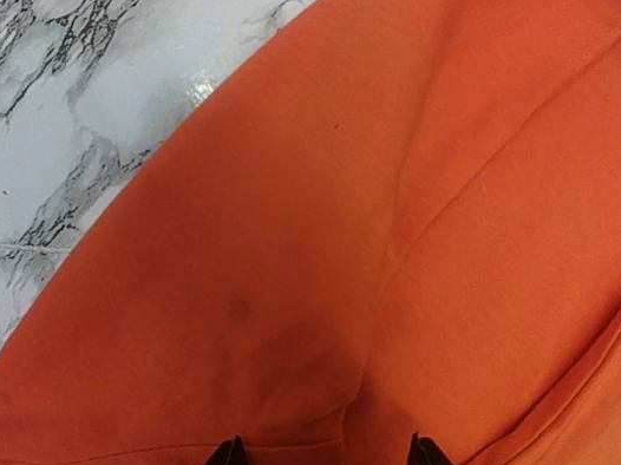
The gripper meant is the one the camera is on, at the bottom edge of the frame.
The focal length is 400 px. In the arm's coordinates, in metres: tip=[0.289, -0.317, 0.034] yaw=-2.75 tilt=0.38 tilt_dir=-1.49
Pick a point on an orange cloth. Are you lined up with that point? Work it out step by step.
Orange cloth: at (419, 226)
Going straight down, the gripper lands at: (320, 427)
Offset right in the image ~ 0.031 m
Offset up in the image ~ 0.059 m
Image right, in the arm's axes = (cos(yaw), sin(yaw)) = (cos(-2.75), sin(-2.75)) = (-0.924, -0.382)
Image up, in the arm's axes = (-sin(yaw), cos(yaw)) = (0.382, -0.924)
Move = offset right * image right + offset up * image up = 0.031 * (-0.924, -0.382) + 0.059 * (0.382, -0.924) = (-0.006, -0.066) m
New position = tip + move = (0.289, -0.317) + (-0.006, -0.066) = (0.283, -0.383) m
Distance to move = sqrt((-0.006)**2 + (-0.066)**2) = 0.066 m
Lined up (within 0.02 m)? 0.066 >= 0.02, so no
